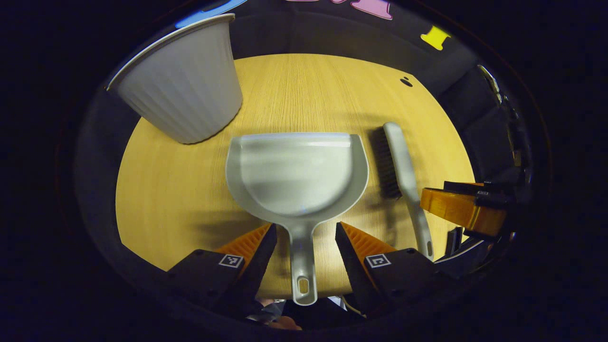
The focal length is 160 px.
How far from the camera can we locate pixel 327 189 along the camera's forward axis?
17.2cm

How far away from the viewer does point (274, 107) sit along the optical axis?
0.728ft

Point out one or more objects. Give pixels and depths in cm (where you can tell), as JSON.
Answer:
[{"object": "white ribbed garbage bin", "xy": [183, 80]}, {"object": "small broom", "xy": [403, 175]}, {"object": "grey dustpan", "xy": [297, 175]}, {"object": "wooden table", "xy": [180, 190], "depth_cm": 17.5}]

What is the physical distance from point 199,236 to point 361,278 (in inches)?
8.18

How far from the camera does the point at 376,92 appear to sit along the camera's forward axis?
24.9 centimetres

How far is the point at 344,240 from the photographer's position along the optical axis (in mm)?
112

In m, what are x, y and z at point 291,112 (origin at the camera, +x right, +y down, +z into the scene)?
(-0.018, -0.107, 0.219)

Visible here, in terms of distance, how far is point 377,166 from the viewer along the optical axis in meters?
0.20

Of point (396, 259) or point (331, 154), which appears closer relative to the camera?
point (396, 259)

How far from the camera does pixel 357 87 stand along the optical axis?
0.25 meters

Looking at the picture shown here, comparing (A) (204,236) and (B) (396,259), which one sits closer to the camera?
(B) (396,259)

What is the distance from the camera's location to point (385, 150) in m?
0.21

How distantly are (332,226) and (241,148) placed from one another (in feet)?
0.51

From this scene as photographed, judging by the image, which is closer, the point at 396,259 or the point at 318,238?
the point at 396,259

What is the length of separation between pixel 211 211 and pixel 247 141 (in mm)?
116

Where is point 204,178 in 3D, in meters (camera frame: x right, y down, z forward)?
(-0.141, 0.009, 0.183)

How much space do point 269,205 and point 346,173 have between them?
0.10 metres

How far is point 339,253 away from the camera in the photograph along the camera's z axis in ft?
0.54
